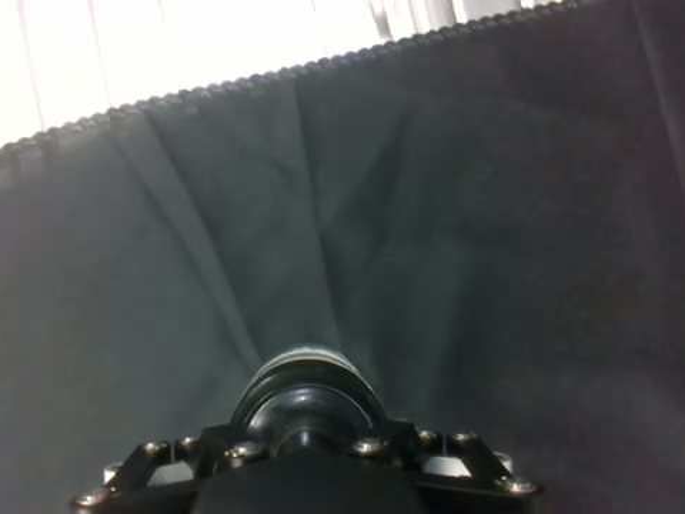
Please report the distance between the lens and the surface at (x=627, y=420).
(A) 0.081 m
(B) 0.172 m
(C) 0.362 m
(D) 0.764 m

(C) 0.362 m

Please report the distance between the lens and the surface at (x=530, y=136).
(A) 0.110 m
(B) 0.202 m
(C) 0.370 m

(C) 0.370 m

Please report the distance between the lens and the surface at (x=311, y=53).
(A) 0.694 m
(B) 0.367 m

(B) 0.367 m

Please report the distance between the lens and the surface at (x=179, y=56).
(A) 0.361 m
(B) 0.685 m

(A) 0.361 m

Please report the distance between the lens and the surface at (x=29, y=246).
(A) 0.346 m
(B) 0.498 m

(A) 0.346 m

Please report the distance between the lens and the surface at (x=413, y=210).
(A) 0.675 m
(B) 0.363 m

(B) 0.363 m

